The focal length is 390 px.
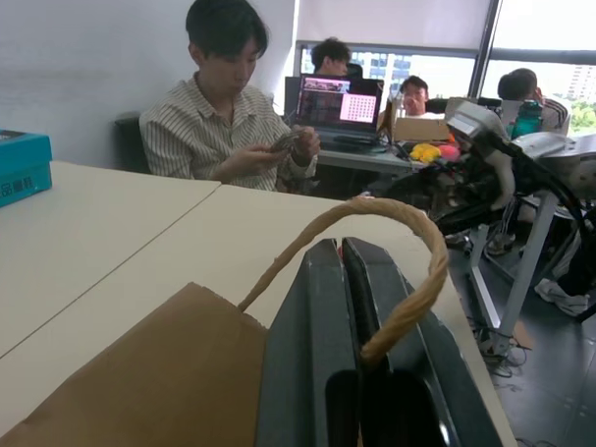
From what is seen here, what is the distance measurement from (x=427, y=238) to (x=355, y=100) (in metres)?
1.405

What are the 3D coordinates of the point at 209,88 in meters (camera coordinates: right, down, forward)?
(-0.232, -0.352, 1.009)

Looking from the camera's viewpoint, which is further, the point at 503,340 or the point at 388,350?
the point at 503,340

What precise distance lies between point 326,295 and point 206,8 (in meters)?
1.034

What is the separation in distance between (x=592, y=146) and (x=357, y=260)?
393mm

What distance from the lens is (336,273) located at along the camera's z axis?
0.075m

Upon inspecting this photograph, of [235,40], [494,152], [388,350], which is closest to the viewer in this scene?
[388,350]

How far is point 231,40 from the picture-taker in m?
0.937

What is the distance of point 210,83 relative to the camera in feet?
3.277

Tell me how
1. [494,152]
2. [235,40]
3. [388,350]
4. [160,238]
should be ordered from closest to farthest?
[388,350] < [494,152] < [160,238] < [235,40]

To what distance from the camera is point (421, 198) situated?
15.40 inches

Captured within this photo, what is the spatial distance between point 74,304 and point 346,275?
42.9cm

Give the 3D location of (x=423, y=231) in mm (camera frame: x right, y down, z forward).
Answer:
(26, 2, 81)

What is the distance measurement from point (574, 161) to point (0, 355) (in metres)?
0.550

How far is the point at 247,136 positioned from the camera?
1092mm

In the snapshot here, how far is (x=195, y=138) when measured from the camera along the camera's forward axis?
100.8 cm

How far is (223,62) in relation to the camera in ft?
3.157

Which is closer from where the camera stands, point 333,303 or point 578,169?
point 333,303

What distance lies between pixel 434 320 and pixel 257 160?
0.935m

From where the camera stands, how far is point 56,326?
380 millimetres

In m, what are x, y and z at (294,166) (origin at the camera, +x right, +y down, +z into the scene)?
(-0.013, -0.161, 1.101)

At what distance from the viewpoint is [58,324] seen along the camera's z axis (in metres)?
0.384
